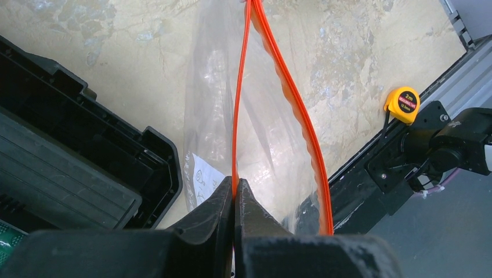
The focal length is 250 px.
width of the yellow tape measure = 0.06 metres.
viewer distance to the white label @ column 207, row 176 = 0.38 metres.
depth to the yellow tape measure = 0.44 metres.
